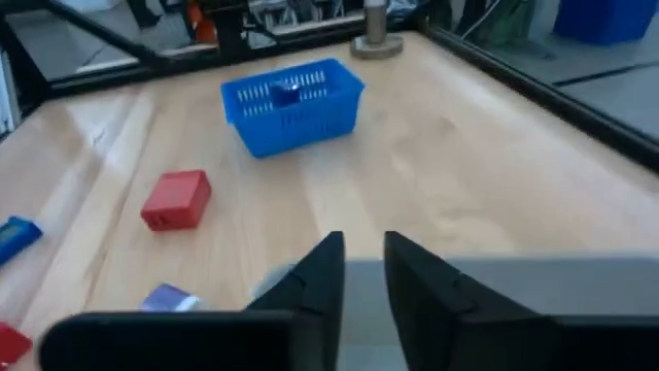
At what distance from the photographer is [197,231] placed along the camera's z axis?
0.31 meters

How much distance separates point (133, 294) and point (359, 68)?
0.46m

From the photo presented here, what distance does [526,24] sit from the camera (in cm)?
279.7

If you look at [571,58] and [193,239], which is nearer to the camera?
[193,239]

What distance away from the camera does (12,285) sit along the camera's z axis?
0.925ft

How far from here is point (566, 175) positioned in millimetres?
313

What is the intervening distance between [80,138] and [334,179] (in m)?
0.40

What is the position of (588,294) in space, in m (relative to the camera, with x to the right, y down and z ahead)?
(0.127, 0.053, 0.161)

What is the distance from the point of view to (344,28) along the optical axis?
68.3 cm

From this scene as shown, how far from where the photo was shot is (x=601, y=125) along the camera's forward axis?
0.35 meters

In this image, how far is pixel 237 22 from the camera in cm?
60.6

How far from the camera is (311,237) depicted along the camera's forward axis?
28.9cm

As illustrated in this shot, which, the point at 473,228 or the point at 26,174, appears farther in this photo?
the point at 26,174

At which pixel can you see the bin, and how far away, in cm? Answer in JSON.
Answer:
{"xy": [577, 287], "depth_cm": 16.0}

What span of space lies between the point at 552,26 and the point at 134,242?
386.1 centimetres

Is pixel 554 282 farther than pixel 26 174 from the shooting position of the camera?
No

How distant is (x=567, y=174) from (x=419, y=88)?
0.24 meters

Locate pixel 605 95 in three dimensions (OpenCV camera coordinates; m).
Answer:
(1.742, -0.579, 2.072)
